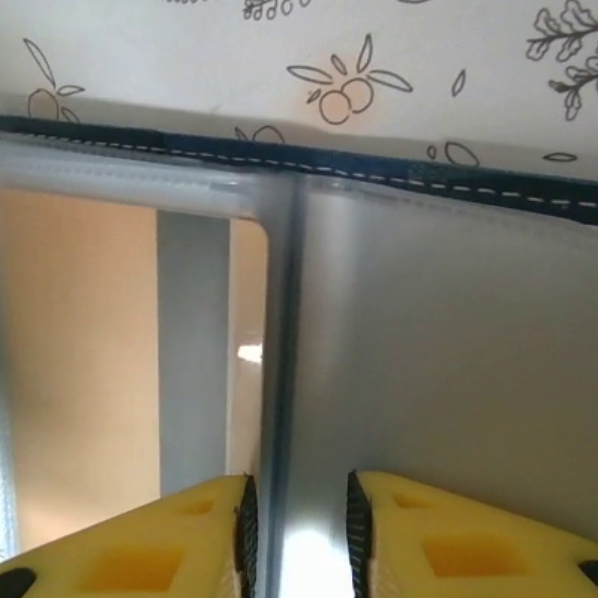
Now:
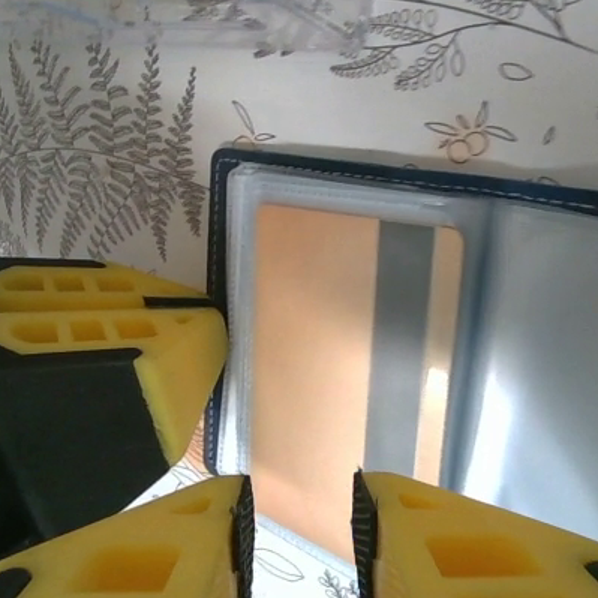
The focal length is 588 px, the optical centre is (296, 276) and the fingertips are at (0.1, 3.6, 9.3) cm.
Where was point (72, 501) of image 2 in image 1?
out of view
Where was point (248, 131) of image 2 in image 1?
[47, 82]
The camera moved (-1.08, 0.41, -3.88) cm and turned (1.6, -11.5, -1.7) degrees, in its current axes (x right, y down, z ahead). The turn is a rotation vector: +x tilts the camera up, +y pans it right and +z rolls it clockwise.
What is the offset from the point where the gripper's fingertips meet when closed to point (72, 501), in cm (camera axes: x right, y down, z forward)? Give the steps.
In image 1: out of view, so can't triangulate
Depth ≈ 13.9 cm
Right of the camera = (x − centre x) × depth ÷ focal length = (72 − 296) × 13.9 ÷ 588 = -5.3 cm
Down from the camera = (y − centre y) × depth ÷ focal length = (501 − 276) × 13.9 ÷ 588 = 5.3 cm
Offset = (right, down, depth) − fingertips = (-5.3, 5.3, 13.9) − (0.1, 3.6, 9.3) = (-5.4, 1.7, 4.6) cm
Between the fingers? no
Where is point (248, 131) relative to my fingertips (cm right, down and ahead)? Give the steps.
In image 1: (47, 82)
Lens distortion: small
Corrected for the turn = (47, 82) rotated by (-1.6, 11.5, 1.7) degrees = (183, 106)
Parallax in x = 183 − 248 = -65 px
Pixels from centre = 183 − 296 = -113 px
Depth = (focal length × move right − pixels from centre × move ahead) ÷ parallax = (588 × (-1.08) − (-113) × (-3.88)) ÷ (-65) = (-635.04 − 438.44) ÷ (-65) = -1073.48 ÷ (-65) = 16.5 cm
Right of the camera = (x − centre x) × depth ÷ focal length = (248 − 296) × 16.5 ÷ 588 = -1.3 cm
Down from the camera = (y − centre y) × depth ÷ focal length = (131 − 276) × 16.5 ÷ 588 = -4.1 cm
Offset = (right, down, depth) − fingertips = (-1.3, -4.1, 16.5) − (0.1, 3.6, 9.3) = (-1.4, -7.7, 7.2) cm
Between the fingers? no
